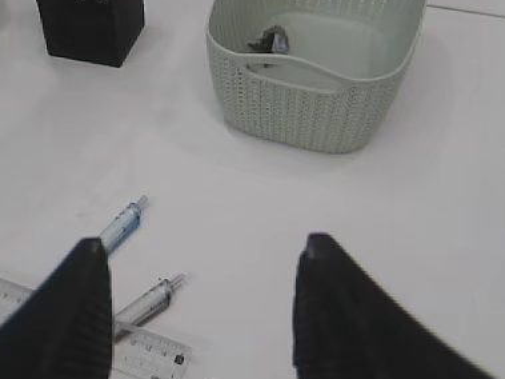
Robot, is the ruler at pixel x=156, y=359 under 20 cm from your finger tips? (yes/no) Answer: No.
